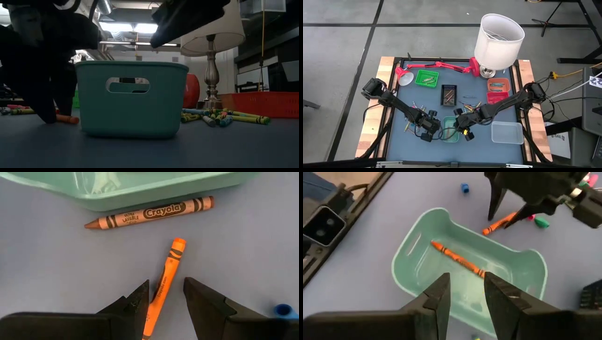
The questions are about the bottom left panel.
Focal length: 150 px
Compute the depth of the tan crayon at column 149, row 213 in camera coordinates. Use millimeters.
~100 millimetres
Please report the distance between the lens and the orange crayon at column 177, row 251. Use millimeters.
~97 millimetres
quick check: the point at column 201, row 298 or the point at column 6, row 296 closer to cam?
the point at column 201, row 298
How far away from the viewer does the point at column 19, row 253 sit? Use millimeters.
~109 millimetres
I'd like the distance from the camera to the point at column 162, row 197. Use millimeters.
~93 millimetres
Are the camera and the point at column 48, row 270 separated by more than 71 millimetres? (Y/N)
Y
